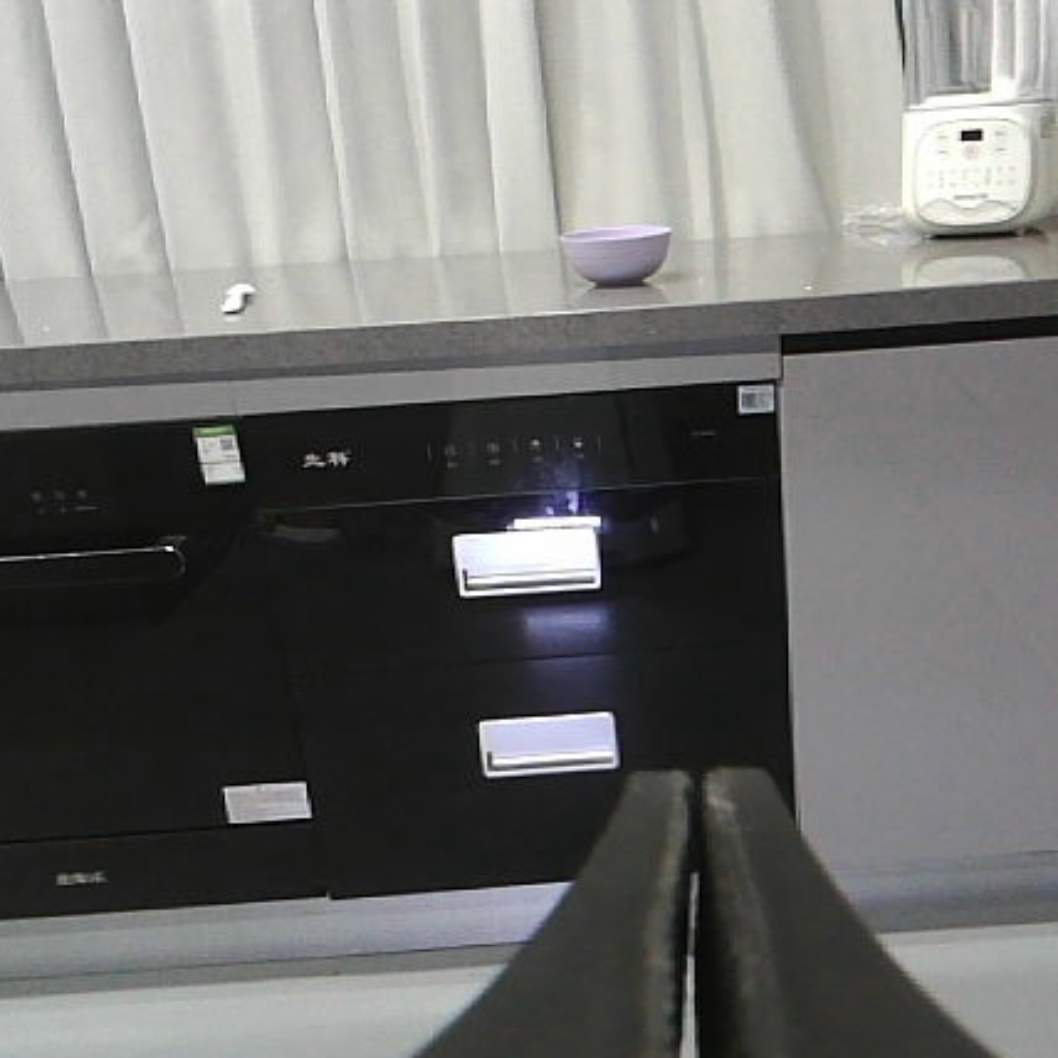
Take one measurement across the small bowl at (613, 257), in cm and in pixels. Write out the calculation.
Actual size: about 11.3 cm
Edge pixels: (567, 257), (666, 257)
Size in the image = 666 - 567 = 99 px
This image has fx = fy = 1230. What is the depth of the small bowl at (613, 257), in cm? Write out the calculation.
Depth = focal length * actual size / size in the image = 1230 * 11.3 / 99 = 140.4 cm
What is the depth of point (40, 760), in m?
1.457
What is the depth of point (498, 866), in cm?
153.9
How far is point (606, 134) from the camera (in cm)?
183.8
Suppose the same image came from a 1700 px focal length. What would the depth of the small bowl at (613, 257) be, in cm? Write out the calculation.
Depth = focal length * actual size / size in the image = 1700 * 11.3 / 99 = 194.0 cm
